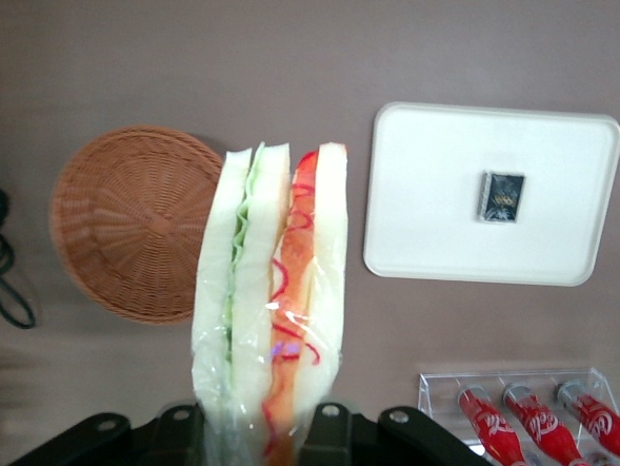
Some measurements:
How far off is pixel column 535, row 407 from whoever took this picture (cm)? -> 64.8 centimeters
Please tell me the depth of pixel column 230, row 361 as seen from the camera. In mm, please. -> 126 millimeters
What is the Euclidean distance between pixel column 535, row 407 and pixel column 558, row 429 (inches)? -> 2.0 inches
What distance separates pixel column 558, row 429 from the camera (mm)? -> 601 millimeters
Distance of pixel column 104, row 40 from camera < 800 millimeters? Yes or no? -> yes
